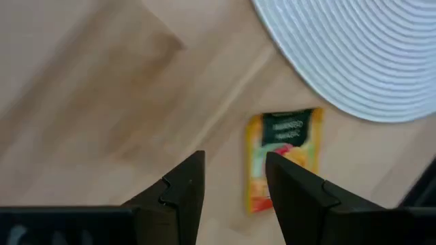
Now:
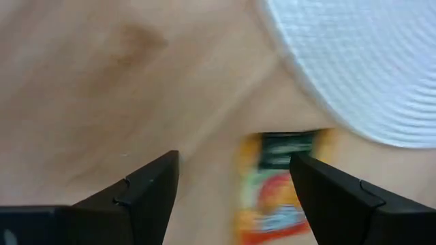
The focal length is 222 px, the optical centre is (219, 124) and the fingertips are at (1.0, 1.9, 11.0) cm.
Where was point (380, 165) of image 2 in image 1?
[362, 139]
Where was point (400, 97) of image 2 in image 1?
[374, 80]
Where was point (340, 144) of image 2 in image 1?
[328, 121]
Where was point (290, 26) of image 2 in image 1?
[278, 27]
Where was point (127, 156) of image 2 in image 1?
[158, 138]
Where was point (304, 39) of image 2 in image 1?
[290, 38]
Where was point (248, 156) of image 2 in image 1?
[253, 134]
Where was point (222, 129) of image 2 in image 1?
[232, 111]
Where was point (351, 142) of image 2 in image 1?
[338, 118]
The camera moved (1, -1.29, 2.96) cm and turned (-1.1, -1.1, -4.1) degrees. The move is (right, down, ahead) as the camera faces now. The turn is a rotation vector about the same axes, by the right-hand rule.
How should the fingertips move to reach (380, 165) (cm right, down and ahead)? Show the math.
In image 1: (362, 139)
Lens distortion: small
Without the rotation = (362, 139) rotated by (1.1, 1.1, 4.1) degrees = (367, 145)
Parallax in y = 145 - 165 = -20 px
Pixels from centre = 145 - 124 = 21 px
Depth = (focal length * move down - pixels from centre * move ahead) / parallax = (222 * (-1.29) - 21 * 2.96) / (-20) = (-286.38 - 62.16) / (-20) = -348.54 / (-20) = 17.4 cm
Right of the camera ~ 12.8 cm
Down from the camera ~ 3.3 cm
Offset = (right, down, depth) - fingertips = (12.8, 3.3, 17.4) - (1.0, 1.9, 11.0) = (11.8, 1.4, 6.4) cm
Between the fingers? no
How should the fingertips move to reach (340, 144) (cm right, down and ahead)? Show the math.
In image 1: (328, 121)
Lens distortion: small
Without the rotation = (328, 121) rotated by (1.1, 1.1, 4.1) degrees = (333, 125)
Parallax in y = 125 - 144 = -19 px
Pixels from centre = 125 - 124 = 1 px
Depth = (focal length * move down - pixels from centre * move ahead) / parallax = (222 * (-1.29) - 1 * 2.96) / (-19) = (-286.38 - 2.96) / (-19) = -289.34 / (-19) = 15.2 cm
Right of the camera = (x - centre x) * depth / focal length = (340 - 219) * 15.2 / 222 = 8.3 cm
Down from the camera = (y - centre y) * depth / focal length = (144 - 124) * 15.2 / 222 = 1.4 cm
Offset = (right, down, depth) - fingertips = (8.3, 1.4, 15.2) - (1.0, 1.9, 11.0) = (7.3, -0.5, 4.2) cm
Between the fingers? no
